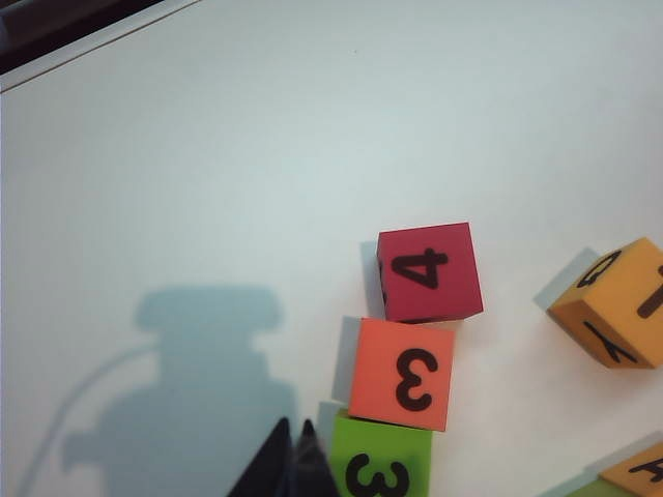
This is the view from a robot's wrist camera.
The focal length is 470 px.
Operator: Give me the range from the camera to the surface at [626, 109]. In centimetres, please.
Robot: 32.6
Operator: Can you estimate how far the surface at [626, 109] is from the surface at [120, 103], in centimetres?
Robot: 35.9
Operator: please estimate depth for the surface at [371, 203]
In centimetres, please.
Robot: 32.0
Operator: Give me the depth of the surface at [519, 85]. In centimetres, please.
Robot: 33.4
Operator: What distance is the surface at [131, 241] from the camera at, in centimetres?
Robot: 32.3
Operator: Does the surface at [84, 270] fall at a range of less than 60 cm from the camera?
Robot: Yes.
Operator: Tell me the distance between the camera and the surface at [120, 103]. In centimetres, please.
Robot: 34.8
